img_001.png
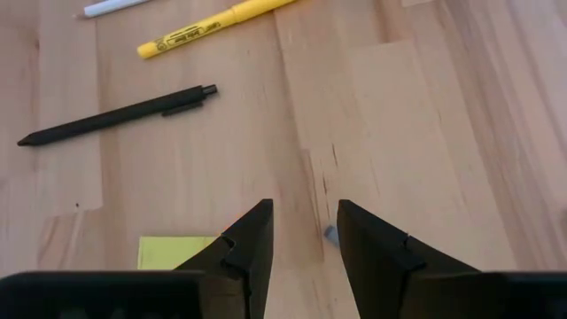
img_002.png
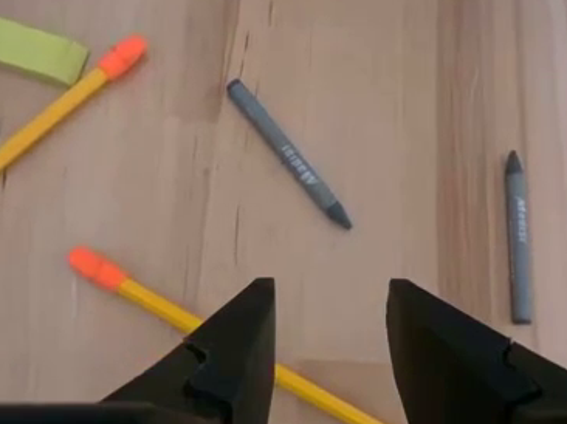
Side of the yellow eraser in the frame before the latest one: left.
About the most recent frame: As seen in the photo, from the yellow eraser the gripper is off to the right.
